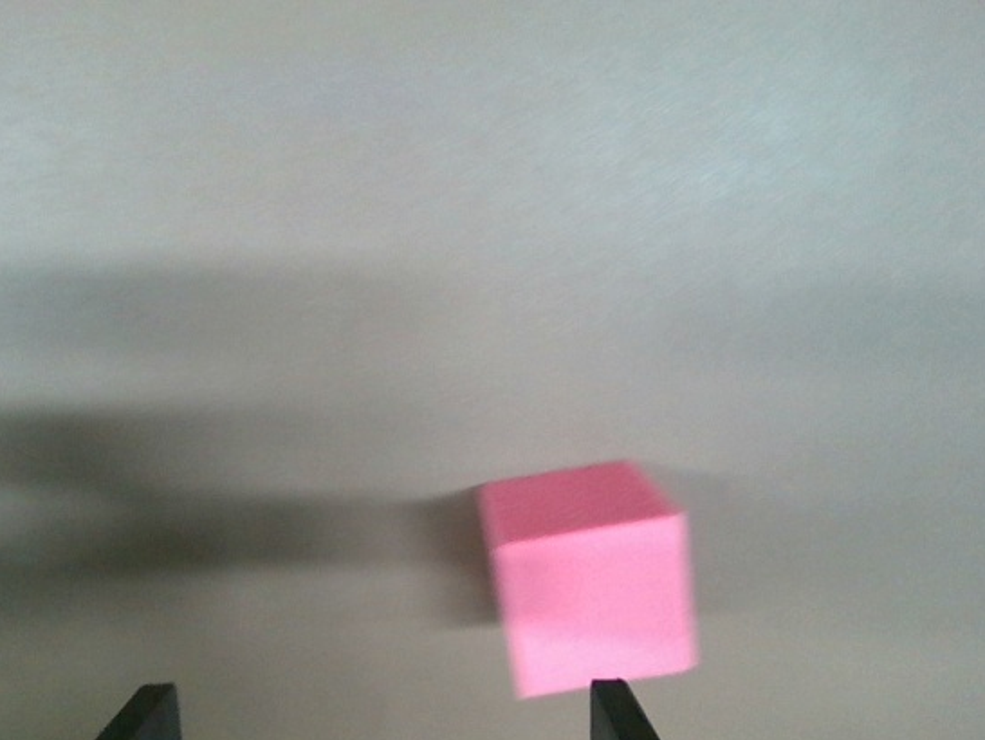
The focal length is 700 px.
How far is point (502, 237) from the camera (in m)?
0.252
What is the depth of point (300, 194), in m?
0.247
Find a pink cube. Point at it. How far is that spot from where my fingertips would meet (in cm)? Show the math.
Where the fingertips would meet: at (387, 690), depth ≈ 16.4 cm
Pink cube: at (587, 545), depth ≈ 22.7 cm
Forward = object depth - fingertip depth = 22.7 - 16.4 = 6.3 cm
Right of the fingertips ≈ 6.1 cm
Down from the fingertips ≈ -2.4 cm
Distance = √(forward² + right² + down²) = √(6.3² + 6.1² + (-2.4)²) = 9.1 cm
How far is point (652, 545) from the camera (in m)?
0.228
